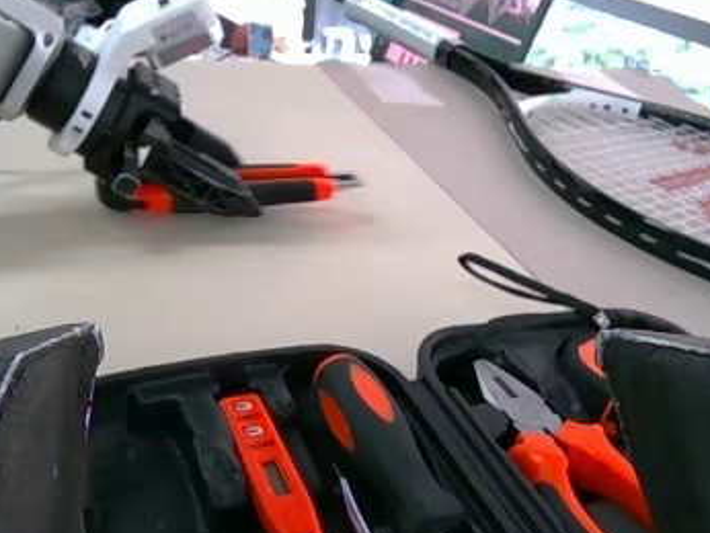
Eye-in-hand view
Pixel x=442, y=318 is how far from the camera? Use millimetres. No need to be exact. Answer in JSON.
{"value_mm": 420}

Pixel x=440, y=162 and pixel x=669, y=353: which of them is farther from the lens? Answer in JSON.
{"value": "pixel x=440, y=162"}

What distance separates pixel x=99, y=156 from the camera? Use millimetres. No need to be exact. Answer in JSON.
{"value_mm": 430}

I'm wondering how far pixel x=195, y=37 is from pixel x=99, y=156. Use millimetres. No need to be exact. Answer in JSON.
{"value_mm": 80}

